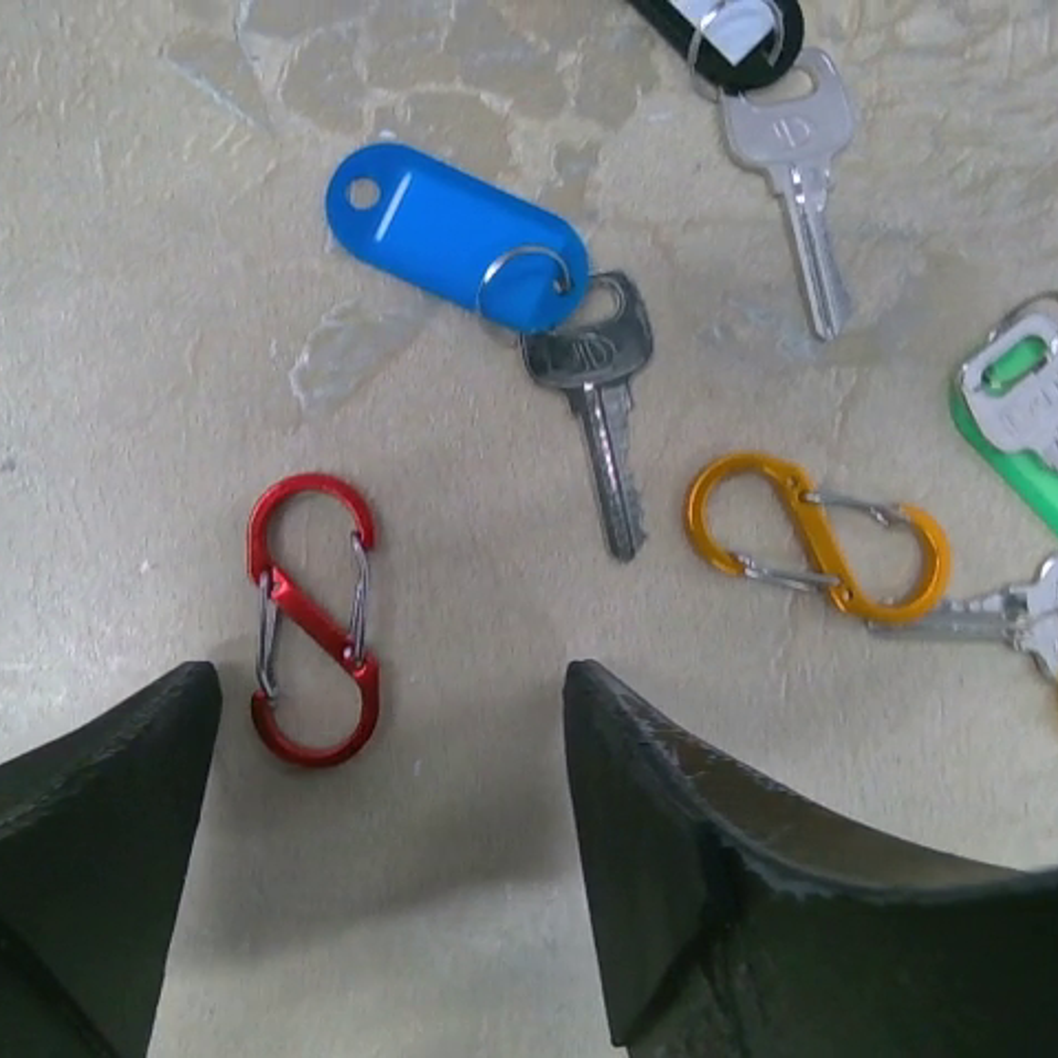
Straight-line distance, the green-tagged key at (x=1021, y=406) to the blue-tagged key at (x=408, y=214)? I need it in centimeters. about 11.9 cm
Sanity check: how long is the blue-tagged key at (x=408, y=214) really? I need it in centimeters. about 4.9 cm
Would the blue-tagged key at (x=408, y=214) go between two walls 0.9 cm apart? Answer yes or no. no
